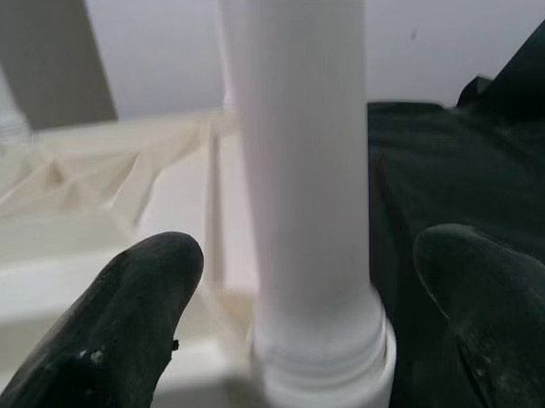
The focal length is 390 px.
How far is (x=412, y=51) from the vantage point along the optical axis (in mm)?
549

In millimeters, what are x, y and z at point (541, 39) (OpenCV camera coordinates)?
(288, -177, 403)

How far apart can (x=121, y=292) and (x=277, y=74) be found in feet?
0.192

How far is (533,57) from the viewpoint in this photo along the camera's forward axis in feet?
1.369

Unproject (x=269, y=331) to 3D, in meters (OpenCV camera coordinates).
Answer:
(-0.001, 0.041, 0.120)

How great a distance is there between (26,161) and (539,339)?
48.6cm

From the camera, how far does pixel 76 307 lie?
2.55 inches

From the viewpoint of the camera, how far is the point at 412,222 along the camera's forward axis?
26.2cm

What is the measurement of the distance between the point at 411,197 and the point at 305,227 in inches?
8.71

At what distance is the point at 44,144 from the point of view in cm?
47.7

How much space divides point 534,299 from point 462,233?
2.6cm

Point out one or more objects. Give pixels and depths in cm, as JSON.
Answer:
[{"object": "leg", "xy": [305, 155], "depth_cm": 9.5}]

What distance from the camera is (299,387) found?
115mm

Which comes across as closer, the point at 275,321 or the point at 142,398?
the point at 142,398

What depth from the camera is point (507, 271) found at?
71 mm

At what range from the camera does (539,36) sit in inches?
15.82

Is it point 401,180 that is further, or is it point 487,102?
point 487,102

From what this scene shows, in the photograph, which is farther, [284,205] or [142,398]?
[284,205]
